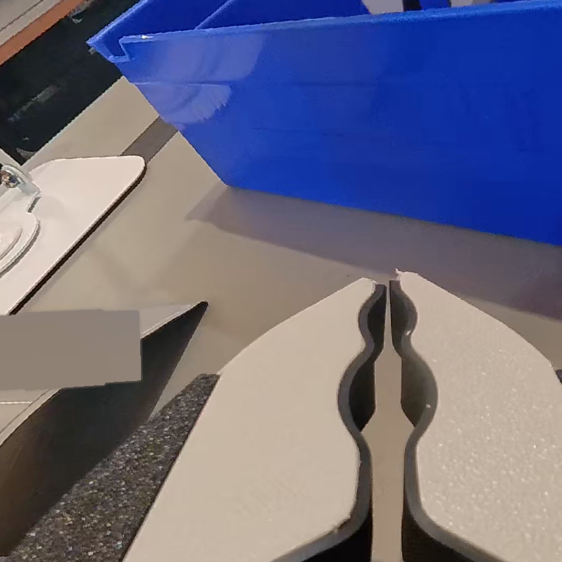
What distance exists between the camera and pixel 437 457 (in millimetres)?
75

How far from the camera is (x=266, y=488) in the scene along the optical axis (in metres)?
0.075

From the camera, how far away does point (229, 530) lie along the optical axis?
0.070 metres

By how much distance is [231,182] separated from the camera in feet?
1.217

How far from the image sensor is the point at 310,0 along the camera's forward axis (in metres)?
0.395

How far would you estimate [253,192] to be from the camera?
36.1 cm

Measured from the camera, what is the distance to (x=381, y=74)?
0.196 metres
